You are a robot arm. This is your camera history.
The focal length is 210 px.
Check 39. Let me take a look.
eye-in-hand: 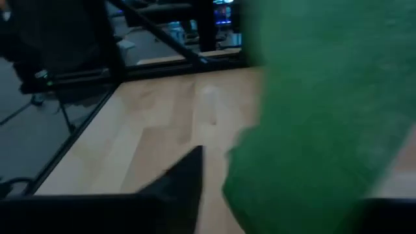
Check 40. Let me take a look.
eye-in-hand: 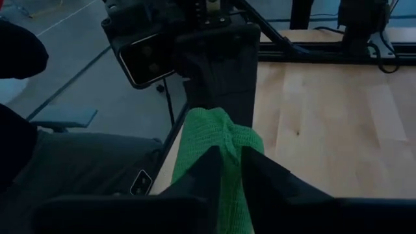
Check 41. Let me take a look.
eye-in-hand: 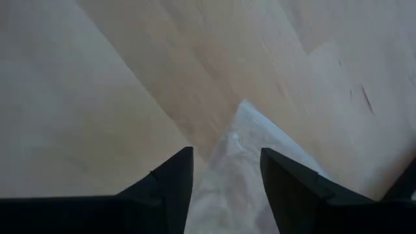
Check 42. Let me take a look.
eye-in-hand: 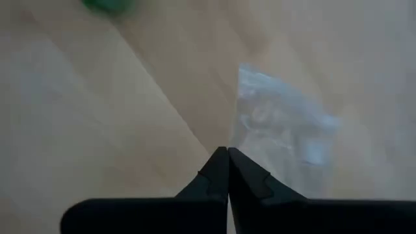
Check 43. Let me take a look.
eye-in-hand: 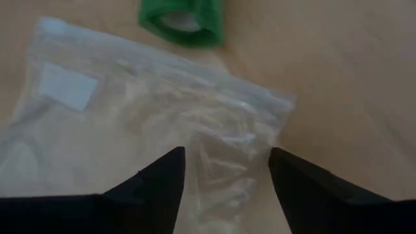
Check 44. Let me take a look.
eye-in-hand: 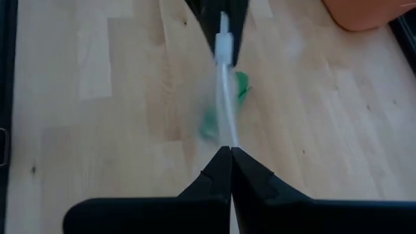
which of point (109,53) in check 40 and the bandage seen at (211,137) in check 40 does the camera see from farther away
Point (109,53) in check 40
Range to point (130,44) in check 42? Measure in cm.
16.9 cm
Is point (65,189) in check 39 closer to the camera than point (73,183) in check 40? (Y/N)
Y
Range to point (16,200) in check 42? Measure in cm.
14.3 cm
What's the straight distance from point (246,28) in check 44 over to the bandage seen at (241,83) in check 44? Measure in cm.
13.3 cm
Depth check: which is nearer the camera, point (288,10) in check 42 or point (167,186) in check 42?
Point (167,186) in check 42
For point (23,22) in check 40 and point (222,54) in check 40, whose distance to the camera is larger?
Point (23,22) in check 40
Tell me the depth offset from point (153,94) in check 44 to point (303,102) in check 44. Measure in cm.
5.5 cm
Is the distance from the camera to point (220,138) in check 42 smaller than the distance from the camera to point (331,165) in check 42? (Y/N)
Y
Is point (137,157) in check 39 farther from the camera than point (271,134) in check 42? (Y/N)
Y
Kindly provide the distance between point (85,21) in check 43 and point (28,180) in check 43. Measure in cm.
11.7 cm
